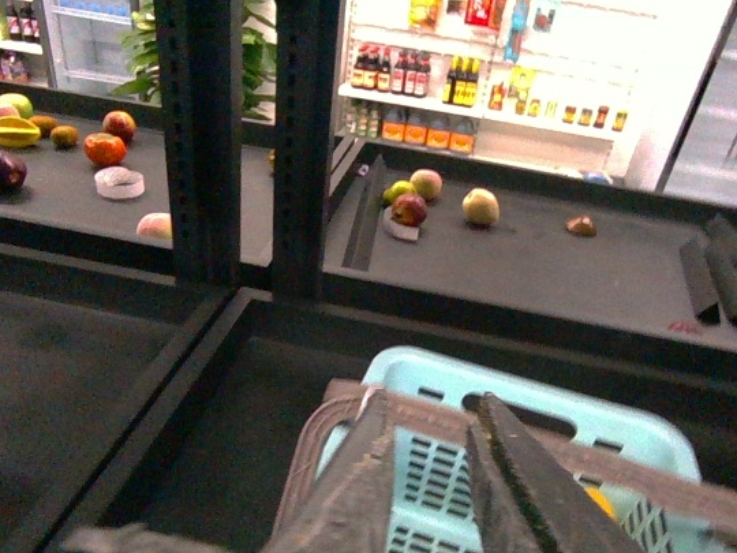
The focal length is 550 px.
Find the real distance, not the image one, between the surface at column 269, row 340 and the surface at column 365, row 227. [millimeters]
Approximately 422 millimeters
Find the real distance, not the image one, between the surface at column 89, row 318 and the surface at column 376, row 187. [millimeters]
Approximately 748 millimeters
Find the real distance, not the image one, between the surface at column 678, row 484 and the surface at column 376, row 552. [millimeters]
Approximately 276 millimeters
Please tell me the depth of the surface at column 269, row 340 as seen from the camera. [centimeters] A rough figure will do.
Approximately 82 centimeters
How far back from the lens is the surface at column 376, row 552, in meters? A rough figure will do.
Approximately 0.07 meters
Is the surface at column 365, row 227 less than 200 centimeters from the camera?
Yes
